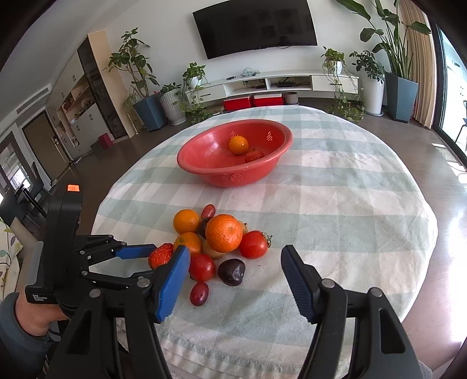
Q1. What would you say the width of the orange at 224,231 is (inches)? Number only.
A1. 1.5

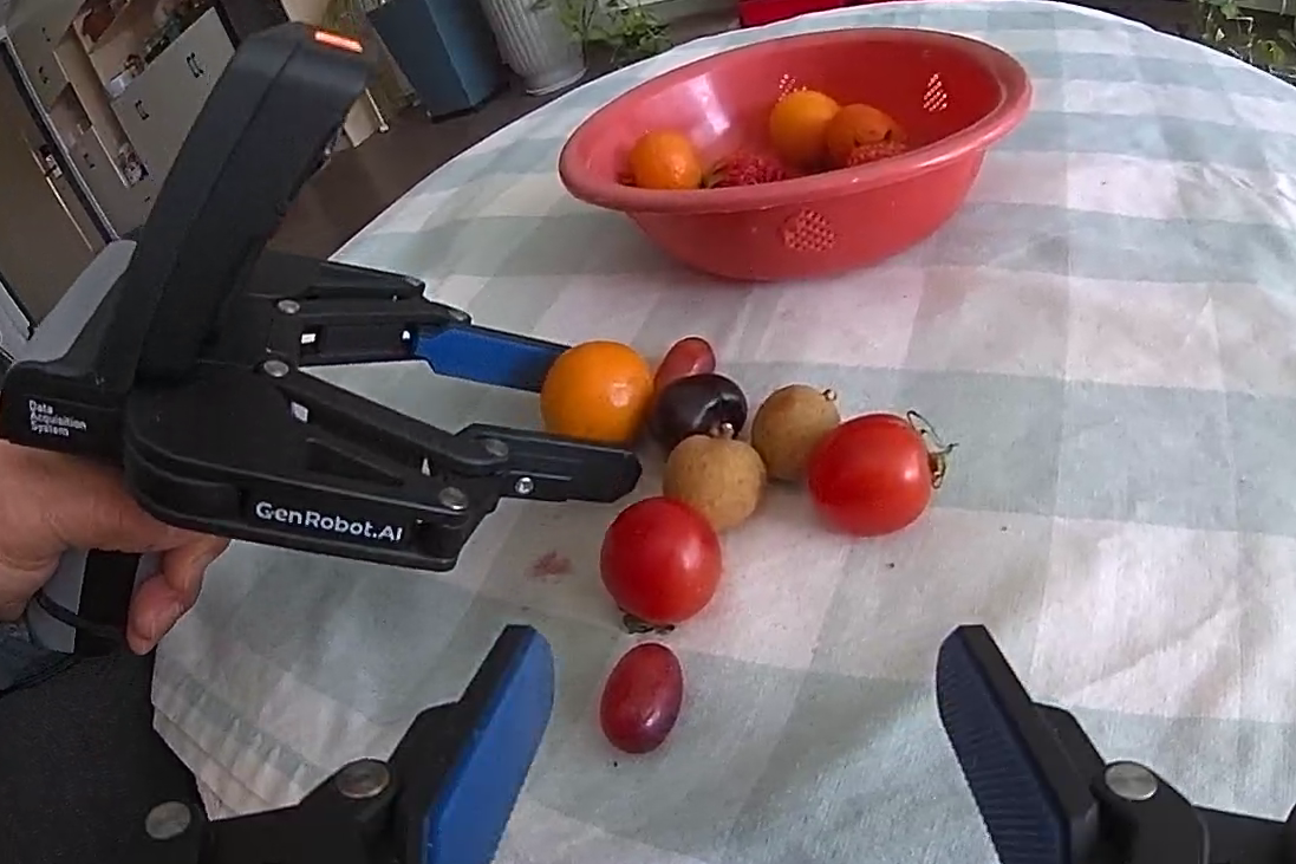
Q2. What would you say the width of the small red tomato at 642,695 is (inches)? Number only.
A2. 0.7

